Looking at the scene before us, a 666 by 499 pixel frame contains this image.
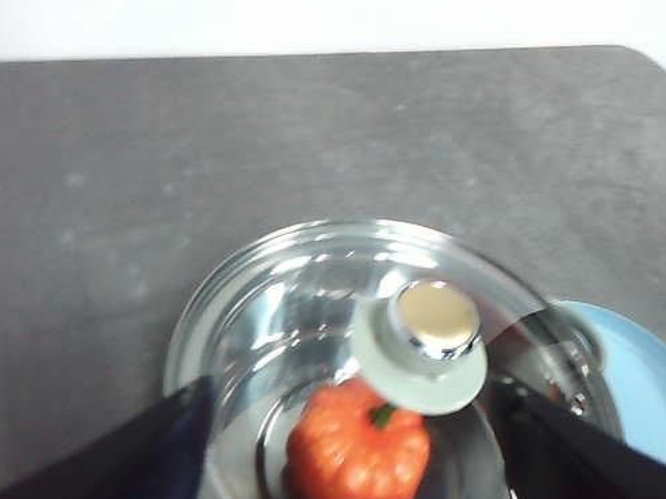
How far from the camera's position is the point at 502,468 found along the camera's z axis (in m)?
0.40

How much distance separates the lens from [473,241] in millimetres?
624

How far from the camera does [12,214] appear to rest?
531 millimetres

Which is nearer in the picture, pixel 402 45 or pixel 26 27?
pixel 26 27

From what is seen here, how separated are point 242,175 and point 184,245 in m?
0.12

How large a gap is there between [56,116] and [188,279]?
9.74 inches

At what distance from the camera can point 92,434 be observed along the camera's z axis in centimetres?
40.7

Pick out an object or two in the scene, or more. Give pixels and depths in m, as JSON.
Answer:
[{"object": "lid knob", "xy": [423, 342], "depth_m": 0.273}, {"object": "orange-red pumpkin", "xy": [356, 452], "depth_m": 0.327}, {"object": "dark grey tabletop", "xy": [182, 176], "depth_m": 0.606}]

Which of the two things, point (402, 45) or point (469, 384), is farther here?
point (402, 45)

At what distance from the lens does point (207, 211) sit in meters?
0.58

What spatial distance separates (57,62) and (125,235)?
275 millimetres

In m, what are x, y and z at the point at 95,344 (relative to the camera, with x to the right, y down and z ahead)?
(-0.173, 0.070, 0.455)

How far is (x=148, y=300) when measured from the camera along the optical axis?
49.3cm

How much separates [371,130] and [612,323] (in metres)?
0.34

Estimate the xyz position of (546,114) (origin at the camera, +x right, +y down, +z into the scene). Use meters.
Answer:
(0.293, -0.186, 0.844)

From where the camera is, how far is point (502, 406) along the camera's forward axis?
0.401ft

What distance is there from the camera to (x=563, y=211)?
69.0 centimetres
